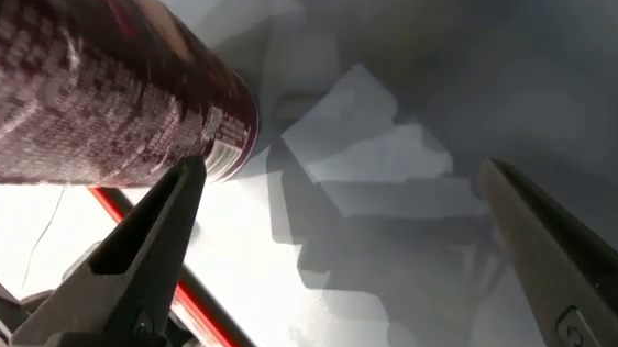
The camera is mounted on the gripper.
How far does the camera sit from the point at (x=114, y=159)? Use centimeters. 9.4 cm.
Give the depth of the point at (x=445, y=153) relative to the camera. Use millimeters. 176 mm.
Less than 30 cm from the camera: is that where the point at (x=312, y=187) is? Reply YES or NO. YES.
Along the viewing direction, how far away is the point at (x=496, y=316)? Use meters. 0.169 m.
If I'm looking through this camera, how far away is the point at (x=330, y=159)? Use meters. 0.184 m.
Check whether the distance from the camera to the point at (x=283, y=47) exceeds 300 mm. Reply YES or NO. NO.
